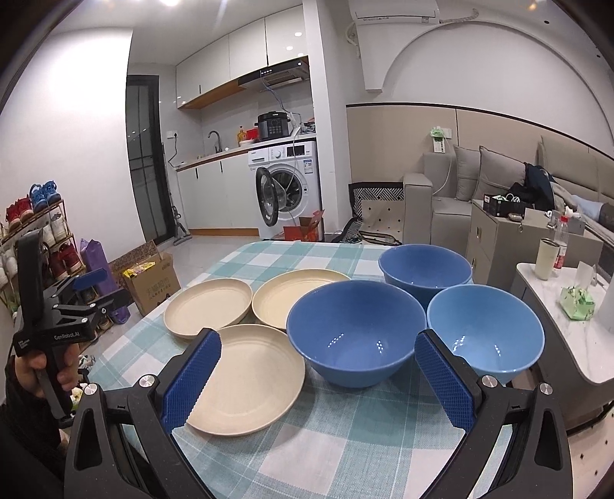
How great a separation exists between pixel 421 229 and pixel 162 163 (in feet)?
8.830

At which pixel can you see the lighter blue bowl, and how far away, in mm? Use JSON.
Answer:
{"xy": [486, 334], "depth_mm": 271}

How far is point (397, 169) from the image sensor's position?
1.968 meters

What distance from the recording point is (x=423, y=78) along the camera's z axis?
1.469 m

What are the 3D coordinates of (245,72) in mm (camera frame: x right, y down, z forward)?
(-697, -1867, 1619)

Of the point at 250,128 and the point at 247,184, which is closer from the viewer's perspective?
the point at 247,184

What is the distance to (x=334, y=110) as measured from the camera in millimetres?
1580

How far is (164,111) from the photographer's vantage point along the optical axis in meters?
1.869

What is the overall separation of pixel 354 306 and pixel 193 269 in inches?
70.02

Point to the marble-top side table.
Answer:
[568, 346]

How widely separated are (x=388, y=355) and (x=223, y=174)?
231.0 centimetres

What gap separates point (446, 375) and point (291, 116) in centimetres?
224.0

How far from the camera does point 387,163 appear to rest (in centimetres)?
197.8

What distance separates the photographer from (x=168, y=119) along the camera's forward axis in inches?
77.12

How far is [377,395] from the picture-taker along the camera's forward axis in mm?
252

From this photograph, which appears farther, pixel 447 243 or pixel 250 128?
pixel 250 128

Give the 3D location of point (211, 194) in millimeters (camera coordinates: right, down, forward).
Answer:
(-1138, -758, 2251)

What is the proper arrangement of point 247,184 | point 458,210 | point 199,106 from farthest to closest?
point 199,106, point 247,184, point 458,210

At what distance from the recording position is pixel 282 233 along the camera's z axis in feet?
6.129
